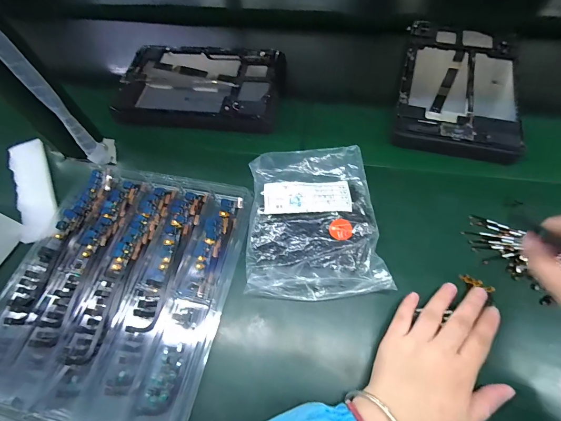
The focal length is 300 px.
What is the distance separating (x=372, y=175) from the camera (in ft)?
1.315

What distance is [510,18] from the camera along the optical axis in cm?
84.4

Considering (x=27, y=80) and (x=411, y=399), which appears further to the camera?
(x=27, y=80)

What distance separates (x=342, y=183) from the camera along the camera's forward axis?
0.352 meters

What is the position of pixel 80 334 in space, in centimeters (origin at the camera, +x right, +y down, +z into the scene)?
(-19.3, 12.0, 28.9)

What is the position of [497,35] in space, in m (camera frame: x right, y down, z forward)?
(0.626, -0.506, 0.869)

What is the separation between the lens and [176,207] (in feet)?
1.163

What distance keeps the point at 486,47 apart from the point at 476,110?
0.463ft

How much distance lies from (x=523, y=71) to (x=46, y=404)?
124.9 cm

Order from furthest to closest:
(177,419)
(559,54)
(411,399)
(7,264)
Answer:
(559,54) → (7,264) → (177,419) → (411,399)

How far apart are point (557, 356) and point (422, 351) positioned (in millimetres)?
140

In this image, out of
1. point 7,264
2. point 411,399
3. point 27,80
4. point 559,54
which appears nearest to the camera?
point 411,399

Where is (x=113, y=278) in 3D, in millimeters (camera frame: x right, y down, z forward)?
(-175, 71, 315)

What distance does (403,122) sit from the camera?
15.24 inches

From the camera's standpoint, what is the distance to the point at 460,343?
25.5cm

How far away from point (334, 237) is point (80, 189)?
12.31 inches

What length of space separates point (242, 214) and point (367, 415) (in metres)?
0.223

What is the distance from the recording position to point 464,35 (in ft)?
1.513

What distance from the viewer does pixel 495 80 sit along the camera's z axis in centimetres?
41.2

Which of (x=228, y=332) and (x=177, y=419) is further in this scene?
(x=228, y=332)

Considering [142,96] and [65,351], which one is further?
[142,96]

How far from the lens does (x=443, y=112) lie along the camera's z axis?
1.284 ft

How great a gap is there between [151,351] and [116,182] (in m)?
0.210
